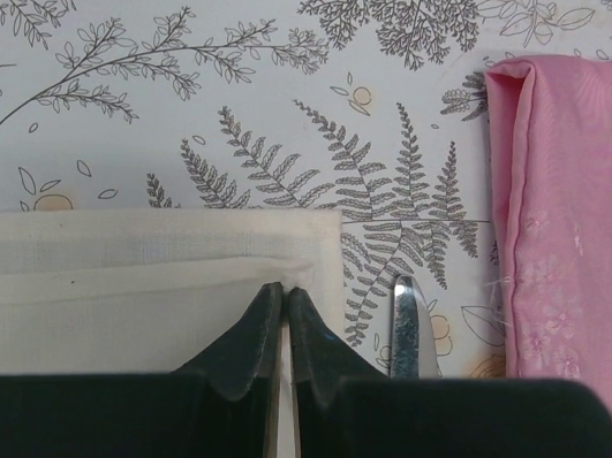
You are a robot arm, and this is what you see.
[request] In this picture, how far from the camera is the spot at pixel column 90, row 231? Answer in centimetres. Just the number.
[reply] 15.9
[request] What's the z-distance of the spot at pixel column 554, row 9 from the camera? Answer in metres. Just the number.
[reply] 0.207
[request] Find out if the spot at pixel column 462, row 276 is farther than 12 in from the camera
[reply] No
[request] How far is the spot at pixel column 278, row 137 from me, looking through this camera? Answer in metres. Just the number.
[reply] 0.176
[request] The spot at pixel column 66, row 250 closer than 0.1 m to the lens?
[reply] No
